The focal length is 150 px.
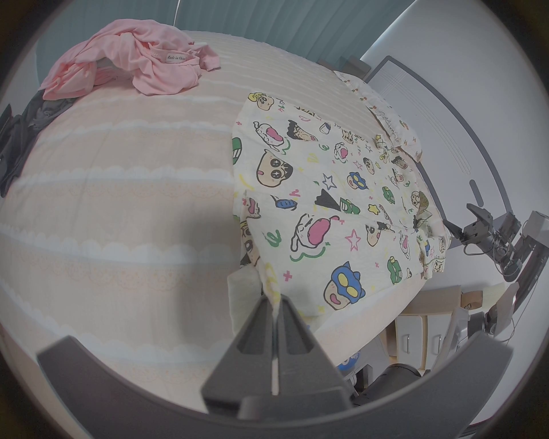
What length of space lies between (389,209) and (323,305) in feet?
0.90

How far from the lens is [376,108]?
570mm

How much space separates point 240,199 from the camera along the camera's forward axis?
5.37 inches

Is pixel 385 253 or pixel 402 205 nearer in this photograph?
pixel 385 253

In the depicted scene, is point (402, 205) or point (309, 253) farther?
point (402, 205)

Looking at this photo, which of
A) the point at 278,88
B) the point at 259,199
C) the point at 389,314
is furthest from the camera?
the point at 278,88

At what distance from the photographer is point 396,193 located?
0.30 meters

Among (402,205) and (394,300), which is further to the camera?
(402,205)

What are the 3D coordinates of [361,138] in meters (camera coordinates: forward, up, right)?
(0.311, 0.205, 0.219)

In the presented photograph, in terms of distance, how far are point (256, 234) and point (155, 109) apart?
0.23 m

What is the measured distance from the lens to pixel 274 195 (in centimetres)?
14.3

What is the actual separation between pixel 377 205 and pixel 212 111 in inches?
11.93

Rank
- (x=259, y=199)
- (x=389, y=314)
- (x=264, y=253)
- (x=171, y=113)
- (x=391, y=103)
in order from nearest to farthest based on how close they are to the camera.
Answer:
(x=264, y=253) < (x=259, y=199) < (x=171, y=113) < (x=389, y=314) < (x=391, y=103)

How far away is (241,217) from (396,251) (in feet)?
0.74

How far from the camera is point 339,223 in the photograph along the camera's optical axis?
5.69 inches

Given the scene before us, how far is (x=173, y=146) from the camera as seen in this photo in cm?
13.3

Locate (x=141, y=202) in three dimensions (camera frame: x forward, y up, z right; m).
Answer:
(0.103, 0.015, -0.116)

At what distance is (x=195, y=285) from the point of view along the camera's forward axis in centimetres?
9.9

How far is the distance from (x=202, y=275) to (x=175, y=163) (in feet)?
0.37

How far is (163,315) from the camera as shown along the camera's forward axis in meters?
0.08

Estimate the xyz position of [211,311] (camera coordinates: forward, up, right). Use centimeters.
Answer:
(9.6, -7.0, -4.8)

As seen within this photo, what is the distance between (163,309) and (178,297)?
16 mm

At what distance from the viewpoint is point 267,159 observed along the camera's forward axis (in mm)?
160
